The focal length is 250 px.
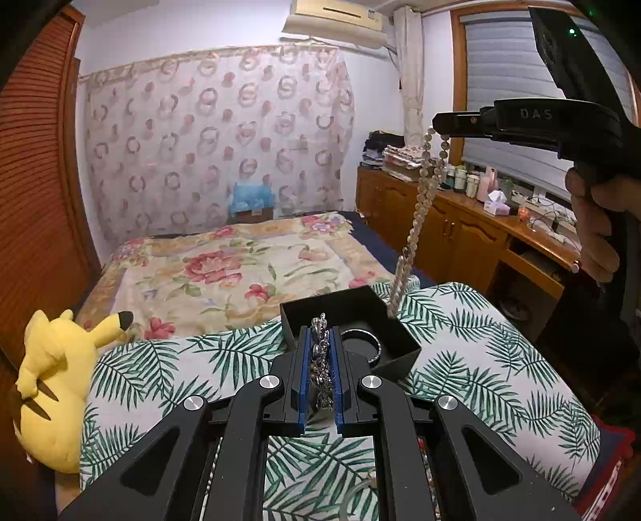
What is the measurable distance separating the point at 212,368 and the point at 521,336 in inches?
19.49

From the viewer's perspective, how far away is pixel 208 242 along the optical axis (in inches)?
47.56

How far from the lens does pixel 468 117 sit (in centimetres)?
12.5

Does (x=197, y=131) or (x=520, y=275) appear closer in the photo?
(x=520, y=275)

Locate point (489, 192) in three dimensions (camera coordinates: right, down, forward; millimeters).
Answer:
(1052, -500, 1213)

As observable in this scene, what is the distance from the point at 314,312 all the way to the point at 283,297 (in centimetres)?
54.1

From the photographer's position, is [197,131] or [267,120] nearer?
[197,131]

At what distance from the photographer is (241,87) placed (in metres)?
1.442

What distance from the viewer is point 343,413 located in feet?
0.222

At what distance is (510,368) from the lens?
270 millimetres

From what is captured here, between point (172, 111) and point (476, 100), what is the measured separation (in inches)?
90.49

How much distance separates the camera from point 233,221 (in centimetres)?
183.8

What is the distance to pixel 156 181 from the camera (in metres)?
1.539

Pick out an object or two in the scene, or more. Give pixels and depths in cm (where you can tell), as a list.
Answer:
- yellow plush toy (56, 380)
- palm-leaf cloth (480, 360): 29.1 cm
- black box (396, 340): 28.9 cm
- pearl necklace (416, 224)
- silver chain (320, 352)
- metal ring (368, 344)

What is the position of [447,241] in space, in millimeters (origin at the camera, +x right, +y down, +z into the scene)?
(792, -196, 1382)

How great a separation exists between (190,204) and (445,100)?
7.424 feet

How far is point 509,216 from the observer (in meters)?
1.128

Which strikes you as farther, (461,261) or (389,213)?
(389,213)
